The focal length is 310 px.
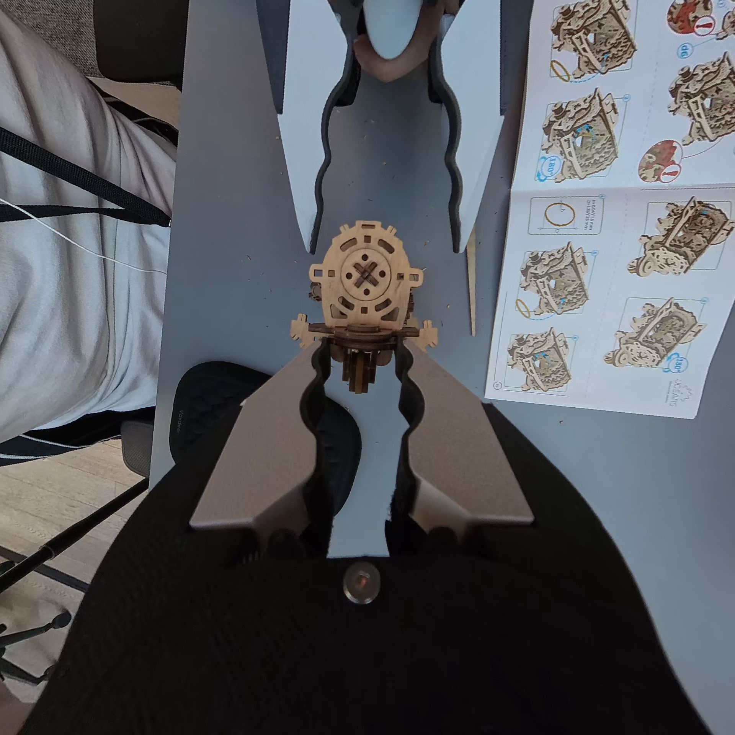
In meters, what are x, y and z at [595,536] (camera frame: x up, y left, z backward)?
(-0.033, -0.044, -0.060)

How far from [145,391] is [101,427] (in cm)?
26.1

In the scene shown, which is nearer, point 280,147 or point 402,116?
point 402,116

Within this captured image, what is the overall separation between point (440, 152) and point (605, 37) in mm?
105

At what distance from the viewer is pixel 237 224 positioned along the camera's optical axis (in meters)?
0.264

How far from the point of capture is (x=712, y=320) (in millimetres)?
203

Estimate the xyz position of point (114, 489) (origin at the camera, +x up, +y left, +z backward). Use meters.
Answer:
(-0.533, 1.108, -1.349)

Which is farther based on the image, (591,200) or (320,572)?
(591,200)

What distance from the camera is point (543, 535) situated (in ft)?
0.198

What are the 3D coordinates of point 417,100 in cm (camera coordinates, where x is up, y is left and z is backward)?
(19.0, -3.6, -22.0)

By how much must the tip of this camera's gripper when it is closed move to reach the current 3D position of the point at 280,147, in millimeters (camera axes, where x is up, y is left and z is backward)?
(162, 67, -92)

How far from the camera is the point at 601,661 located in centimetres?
4.2

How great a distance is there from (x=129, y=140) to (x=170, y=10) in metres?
0.181

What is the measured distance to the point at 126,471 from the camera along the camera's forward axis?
4.323ft

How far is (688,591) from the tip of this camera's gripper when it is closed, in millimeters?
325

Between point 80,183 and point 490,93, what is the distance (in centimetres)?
30.1

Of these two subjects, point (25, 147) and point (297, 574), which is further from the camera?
point (25, 147)

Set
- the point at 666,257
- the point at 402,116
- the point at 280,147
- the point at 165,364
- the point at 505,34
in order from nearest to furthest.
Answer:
1. the point at 505,34
2. the point at 666,257
3. the point at 402,116
4. the point at 280,147
5. the point at 165,364

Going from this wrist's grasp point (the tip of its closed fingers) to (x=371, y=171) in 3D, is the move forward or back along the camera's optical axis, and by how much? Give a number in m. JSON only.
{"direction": "forward", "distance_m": 0.082}

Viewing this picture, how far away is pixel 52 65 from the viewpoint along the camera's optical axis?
0.810ft

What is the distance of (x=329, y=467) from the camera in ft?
0.875

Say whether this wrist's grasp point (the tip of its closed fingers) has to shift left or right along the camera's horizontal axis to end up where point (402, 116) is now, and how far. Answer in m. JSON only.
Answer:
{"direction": "right", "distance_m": 0.027}

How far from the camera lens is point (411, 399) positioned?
102 mm

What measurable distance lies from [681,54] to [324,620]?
0.316 m

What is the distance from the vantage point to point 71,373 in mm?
275

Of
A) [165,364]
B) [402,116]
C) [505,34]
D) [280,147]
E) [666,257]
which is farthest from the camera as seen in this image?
[165,364]

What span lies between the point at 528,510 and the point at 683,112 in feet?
0.864
